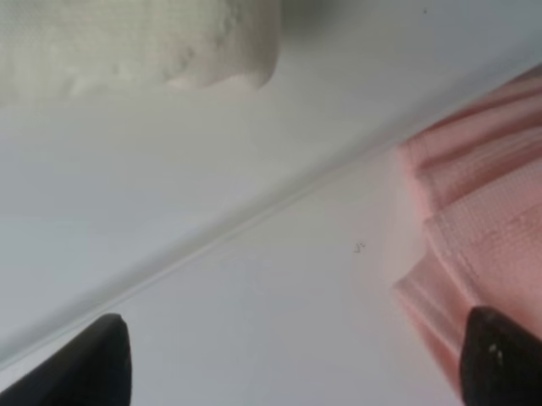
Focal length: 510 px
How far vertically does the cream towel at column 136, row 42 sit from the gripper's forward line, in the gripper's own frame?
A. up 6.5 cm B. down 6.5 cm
A
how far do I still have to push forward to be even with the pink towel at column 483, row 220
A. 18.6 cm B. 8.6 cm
B
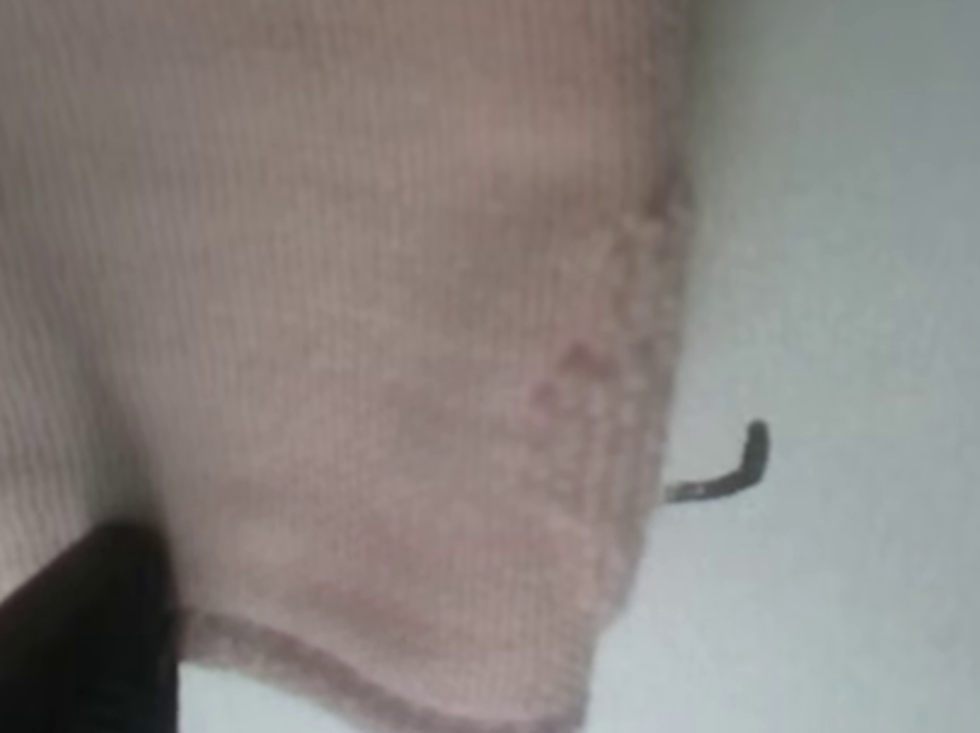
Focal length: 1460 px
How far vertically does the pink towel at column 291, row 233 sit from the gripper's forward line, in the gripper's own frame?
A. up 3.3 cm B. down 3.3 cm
A
